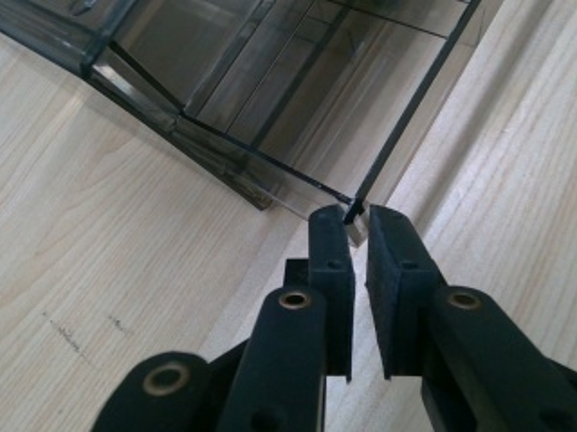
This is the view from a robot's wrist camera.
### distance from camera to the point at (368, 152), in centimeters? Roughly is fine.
17 cm

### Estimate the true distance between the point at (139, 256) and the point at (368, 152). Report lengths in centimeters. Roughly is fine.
12 cm

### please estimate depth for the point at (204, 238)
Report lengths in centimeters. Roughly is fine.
18 cm

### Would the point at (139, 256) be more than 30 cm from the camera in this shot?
nope

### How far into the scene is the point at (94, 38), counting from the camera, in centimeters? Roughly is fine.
8 cm

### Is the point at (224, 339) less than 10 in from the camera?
yep

